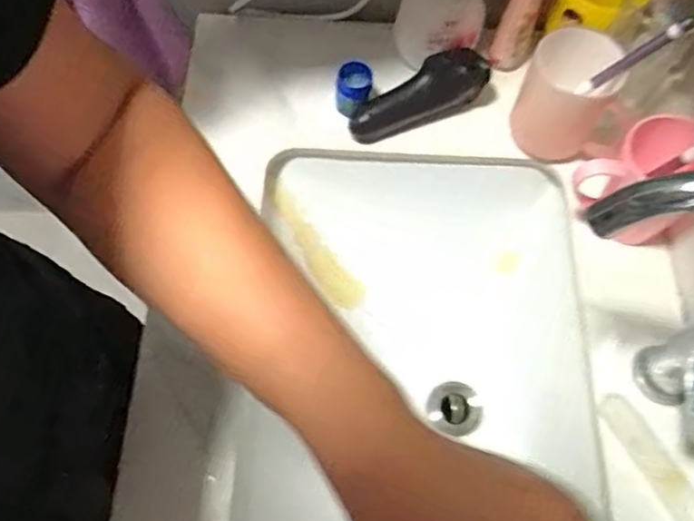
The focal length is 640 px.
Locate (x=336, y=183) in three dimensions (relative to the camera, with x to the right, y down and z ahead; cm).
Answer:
(-1.2, -7.9, 66.5)

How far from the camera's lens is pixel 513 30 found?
659 millimetres

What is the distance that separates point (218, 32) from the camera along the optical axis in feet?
2.325

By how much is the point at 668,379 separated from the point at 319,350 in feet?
1.247

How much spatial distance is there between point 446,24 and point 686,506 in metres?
0.478

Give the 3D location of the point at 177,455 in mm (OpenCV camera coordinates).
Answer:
(-142, 162, 533)

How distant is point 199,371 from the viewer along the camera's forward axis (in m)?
0.555

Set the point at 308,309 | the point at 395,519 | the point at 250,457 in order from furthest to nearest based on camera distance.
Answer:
the point at 250,457 → the point at 308,309 → the point at 395,519

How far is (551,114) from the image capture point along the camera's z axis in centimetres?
59.7

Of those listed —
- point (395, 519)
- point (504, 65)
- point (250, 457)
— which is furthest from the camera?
point (504, 65)

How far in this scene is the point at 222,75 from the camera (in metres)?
0.681

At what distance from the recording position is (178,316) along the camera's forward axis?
1.095 ft

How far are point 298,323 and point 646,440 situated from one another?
371 millimetres

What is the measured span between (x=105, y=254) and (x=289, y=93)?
1.190 ft

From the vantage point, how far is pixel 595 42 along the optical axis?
1.925ft

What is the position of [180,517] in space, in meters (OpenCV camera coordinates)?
(-0.133, 0.205, 0.509)

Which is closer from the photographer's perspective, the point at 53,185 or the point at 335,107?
the point at 53,185

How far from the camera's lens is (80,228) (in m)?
0.362

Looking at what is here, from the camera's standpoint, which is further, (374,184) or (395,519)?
(374,184)

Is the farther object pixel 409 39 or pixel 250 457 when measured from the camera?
pixel 409 39

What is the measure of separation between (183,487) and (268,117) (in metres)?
0.378

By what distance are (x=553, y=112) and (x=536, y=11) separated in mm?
119

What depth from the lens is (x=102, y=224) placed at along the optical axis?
0.336 m
